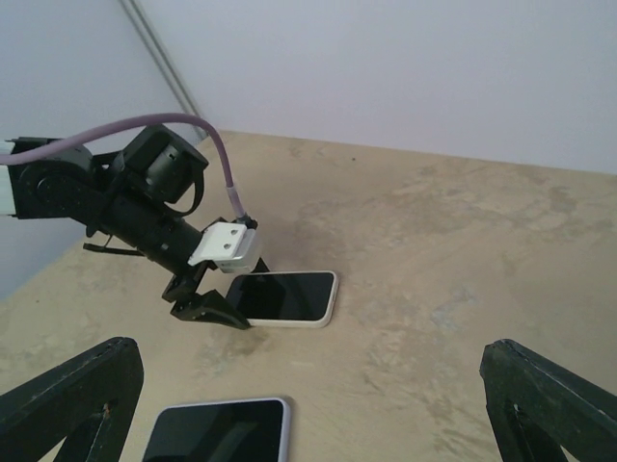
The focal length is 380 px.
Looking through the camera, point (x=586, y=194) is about 17.0 inches away.
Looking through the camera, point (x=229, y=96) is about 32.2 inches away.
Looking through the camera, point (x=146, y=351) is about 19.1 inches away.
